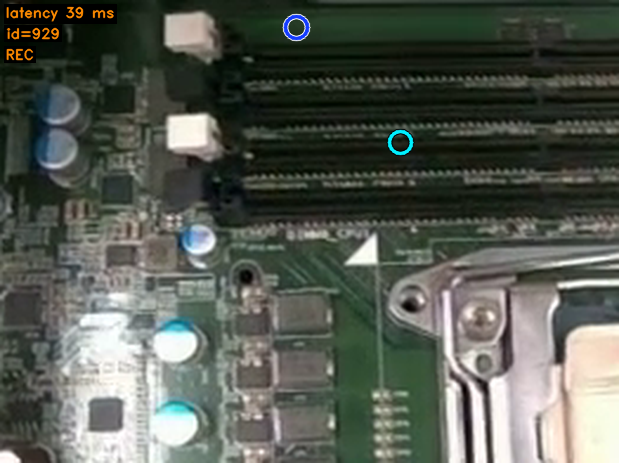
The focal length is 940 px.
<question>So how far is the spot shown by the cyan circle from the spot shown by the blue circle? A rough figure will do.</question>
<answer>33 millimeters</answer>
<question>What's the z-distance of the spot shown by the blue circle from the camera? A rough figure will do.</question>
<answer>197 millimeters</answer>
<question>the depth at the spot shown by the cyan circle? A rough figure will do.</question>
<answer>188 millimeters</answer>
